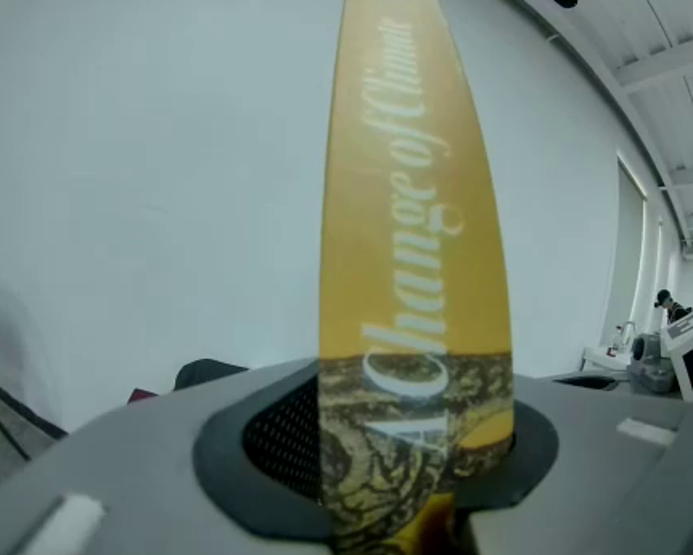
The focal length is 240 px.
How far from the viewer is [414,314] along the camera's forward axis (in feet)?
0.210

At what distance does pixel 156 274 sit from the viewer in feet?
1.916

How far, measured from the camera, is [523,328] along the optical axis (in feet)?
2.938

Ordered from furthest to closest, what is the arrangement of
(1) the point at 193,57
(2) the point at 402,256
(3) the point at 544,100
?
1. (3) the point at 544,100
2. (1) the point at 193,57
3. (2) the point at 402,256

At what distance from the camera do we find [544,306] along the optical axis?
915 mm

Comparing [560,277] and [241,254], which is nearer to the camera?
[241,254]

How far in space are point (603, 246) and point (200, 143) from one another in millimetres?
2051

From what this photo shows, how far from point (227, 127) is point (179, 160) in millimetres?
158

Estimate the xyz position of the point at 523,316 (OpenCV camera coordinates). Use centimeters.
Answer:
(74.6, 18.8, 88.4)

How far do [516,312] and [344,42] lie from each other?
3.598ft

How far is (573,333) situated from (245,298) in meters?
1.574

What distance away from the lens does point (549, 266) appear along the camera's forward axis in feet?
2.925

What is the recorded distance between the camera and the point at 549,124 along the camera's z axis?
0.804 m

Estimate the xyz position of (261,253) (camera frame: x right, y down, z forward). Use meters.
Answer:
(-0.228, -0.061, 0.639)

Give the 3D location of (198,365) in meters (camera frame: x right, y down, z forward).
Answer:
(-0.410, 0.252, 0.628)

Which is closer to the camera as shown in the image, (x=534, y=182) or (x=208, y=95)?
(x=208, y=95)

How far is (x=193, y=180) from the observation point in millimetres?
571

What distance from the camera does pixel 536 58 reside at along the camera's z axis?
2.438ft

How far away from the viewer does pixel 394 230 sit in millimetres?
67

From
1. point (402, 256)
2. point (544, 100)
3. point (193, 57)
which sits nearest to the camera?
point (402, 256)

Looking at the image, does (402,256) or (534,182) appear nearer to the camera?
(402,256)

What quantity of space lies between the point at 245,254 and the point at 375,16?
2.044ft

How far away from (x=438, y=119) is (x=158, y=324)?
0.790 m
